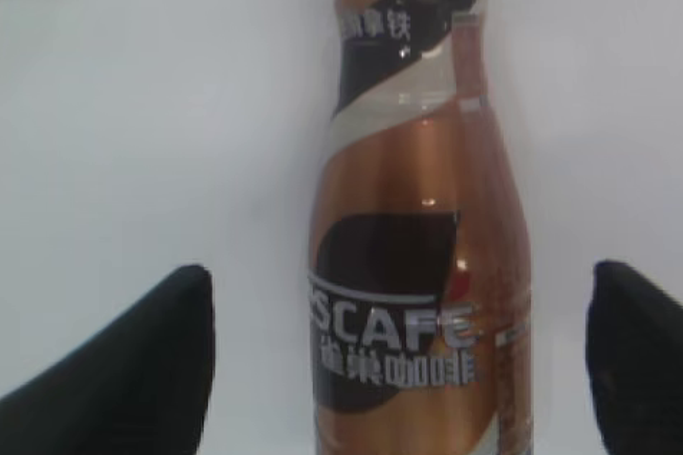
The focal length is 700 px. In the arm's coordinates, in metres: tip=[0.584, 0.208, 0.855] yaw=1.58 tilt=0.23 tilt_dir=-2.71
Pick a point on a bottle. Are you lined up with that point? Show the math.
Bottle: pixel (421, 273)
Going straight down, the gripper lands at: (415, 242)
Error right in the picture ≈ 0.001 m
Error up in the picture ≈ -0.007 m
Picture right, in the arm's axes = (cos(yaw), sin(yaw)) = (cos(1.58), sin(1.58)) = (-0.009, 1.000)
Picture up, in the arm's axes = (-sin(yaw), cos(yaw)) = (-1.000, -0.009)
Move = error right × picture right + error up × picture up = 0.001 × (-0.009, 1.000) + (-0.007) × (-1.000, -0.009) = (0.007, 0.001) m
New position = tip + move = (0.584, 0.208) + (0.007, 0.001) = (0.591, 0.209) m
Distance to move = √(0.007² + 0.001²) = 0.007 m
Lined up (within 0.02 m)? 0.007 < 0.02, so yes
